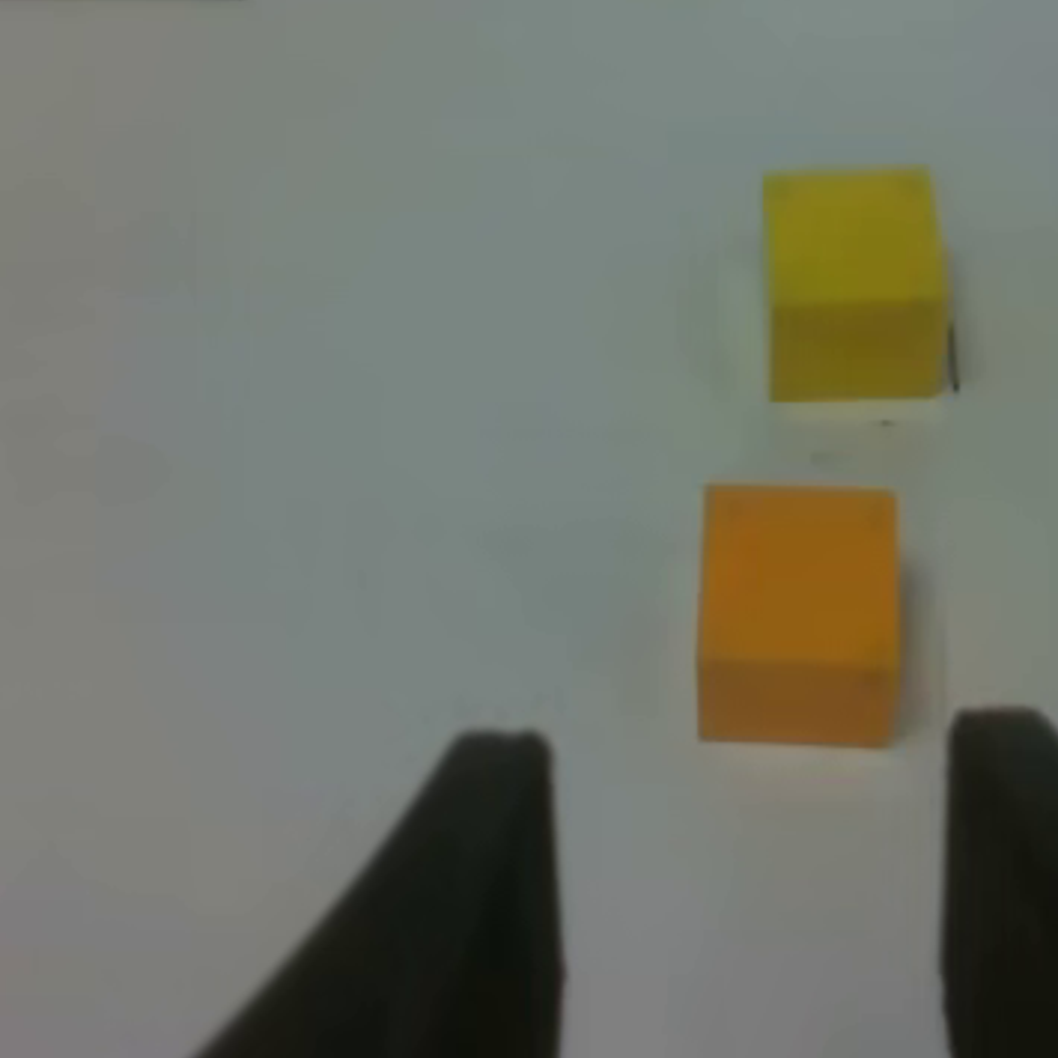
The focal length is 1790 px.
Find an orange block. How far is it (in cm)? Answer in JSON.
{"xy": [797, 561], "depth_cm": 36.6}
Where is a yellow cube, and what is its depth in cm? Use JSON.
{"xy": [856, 263], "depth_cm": 41.2}
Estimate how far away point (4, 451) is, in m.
0.430
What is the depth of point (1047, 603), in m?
0.401
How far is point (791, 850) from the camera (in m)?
0.367
